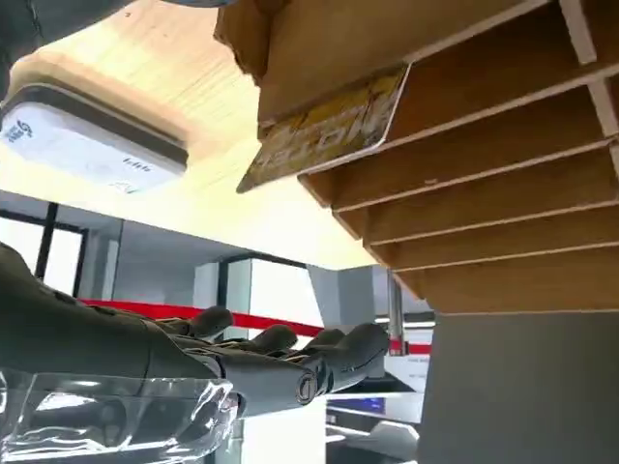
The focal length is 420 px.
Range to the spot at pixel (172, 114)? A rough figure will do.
~30 cm
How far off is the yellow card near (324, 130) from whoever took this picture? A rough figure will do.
~13 cm
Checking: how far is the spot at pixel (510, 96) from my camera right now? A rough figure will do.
~13 cm
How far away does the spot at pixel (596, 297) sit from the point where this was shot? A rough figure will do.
~19 cm
